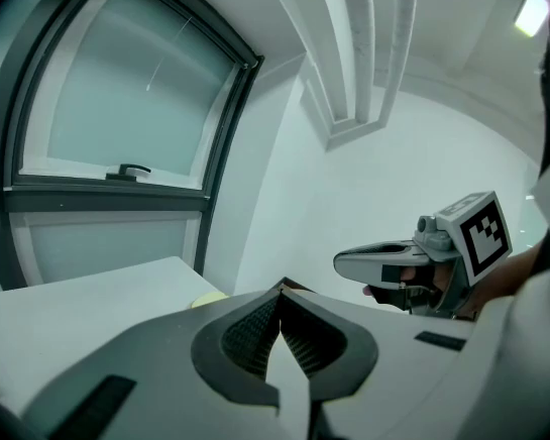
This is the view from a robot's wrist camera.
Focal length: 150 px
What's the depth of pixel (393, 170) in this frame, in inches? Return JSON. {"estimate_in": 45.9}
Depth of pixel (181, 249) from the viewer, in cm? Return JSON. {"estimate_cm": 81.7}
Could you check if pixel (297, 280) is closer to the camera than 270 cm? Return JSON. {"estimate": true}
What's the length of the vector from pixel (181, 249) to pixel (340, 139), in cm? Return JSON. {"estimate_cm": 168.3}
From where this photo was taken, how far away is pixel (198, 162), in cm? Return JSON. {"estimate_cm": 70.8}
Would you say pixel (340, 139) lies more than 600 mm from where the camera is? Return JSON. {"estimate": true}
